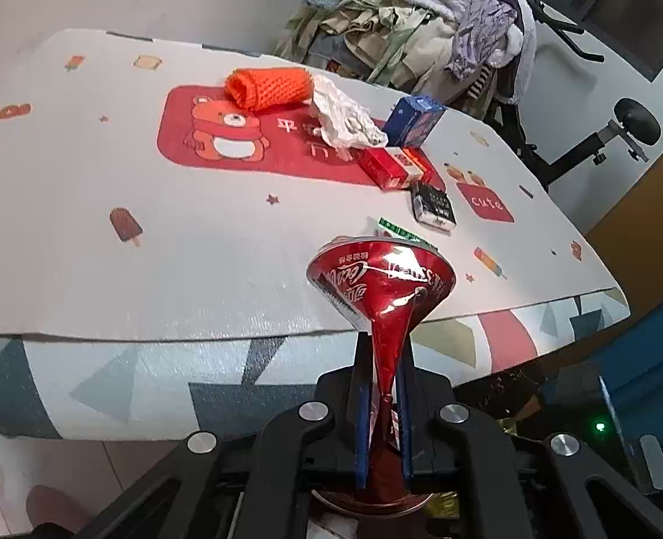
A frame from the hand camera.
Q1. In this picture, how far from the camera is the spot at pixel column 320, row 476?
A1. around 3 in

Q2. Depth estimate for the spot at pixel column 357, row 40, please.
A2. around 34 in

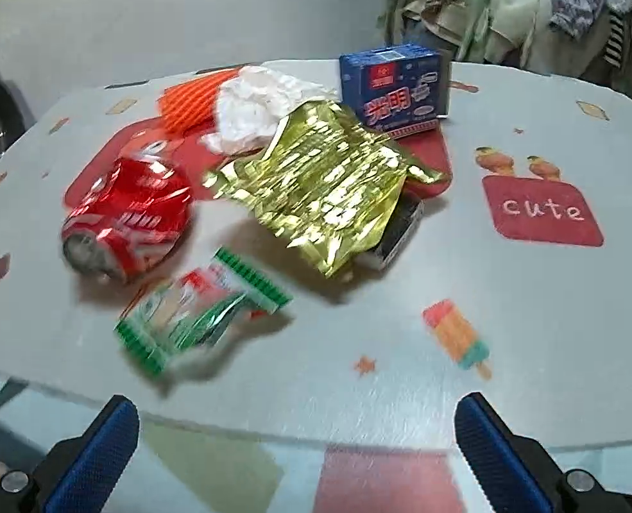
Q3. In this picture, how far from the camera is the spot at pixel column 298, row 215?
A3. around 9 in

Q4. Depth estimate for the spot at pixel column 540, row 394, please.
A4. around 7 in

